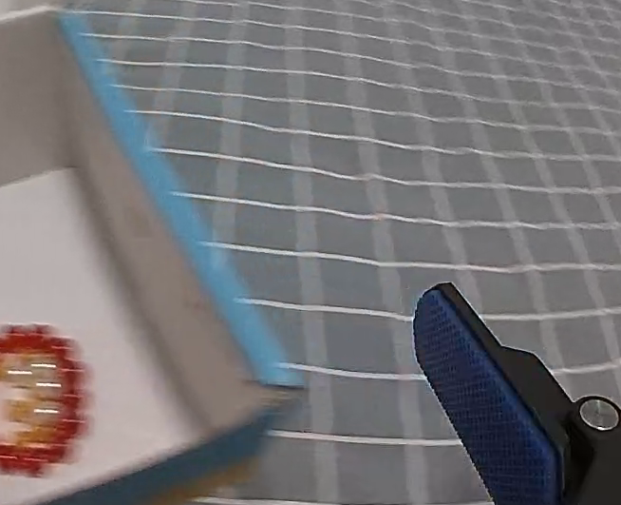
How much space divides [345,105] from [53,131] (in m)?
0.223

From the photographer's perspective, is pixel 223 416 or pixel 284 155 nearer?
pixel 223 416

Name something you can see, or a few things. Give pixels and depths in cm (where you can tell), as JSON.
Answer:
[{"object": "grey checked bedspread", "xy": [372, 45], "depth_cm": 50.7}, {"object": "red beaded bracelet", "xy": [20, 398]}]

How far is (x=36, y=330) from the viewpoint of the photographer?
272 mm

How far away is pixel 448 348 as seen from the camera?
0.109 metres

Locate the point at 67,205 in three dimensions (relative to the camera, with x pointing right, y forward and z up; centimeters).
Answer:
(-14.6, 33.2, 2.6)

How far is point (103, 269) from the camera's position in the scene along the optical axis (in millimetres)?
312

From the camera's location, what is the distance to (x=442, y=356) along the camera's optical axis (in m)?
0.112

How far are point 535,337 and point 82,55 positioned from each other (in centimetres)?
29.8

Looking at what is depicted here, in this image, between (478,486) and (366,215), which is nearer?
(478,486)

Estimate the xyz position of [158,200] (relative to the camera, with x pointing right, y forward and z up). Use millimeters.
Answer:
(-56, 209, 19)

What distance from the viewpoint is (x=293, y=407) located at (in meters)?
0.290

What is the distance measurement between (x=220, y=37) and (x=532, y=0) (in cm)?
41.8

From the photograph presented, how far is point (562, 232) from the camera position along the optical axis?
39.6cm

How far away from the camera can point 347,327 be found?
32.2 centimetres

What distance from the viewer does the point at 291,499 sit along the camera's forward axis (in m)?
0.262

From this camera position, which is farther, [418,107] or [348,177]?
[418,107]

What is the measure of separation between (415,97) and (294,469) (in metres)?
0.316
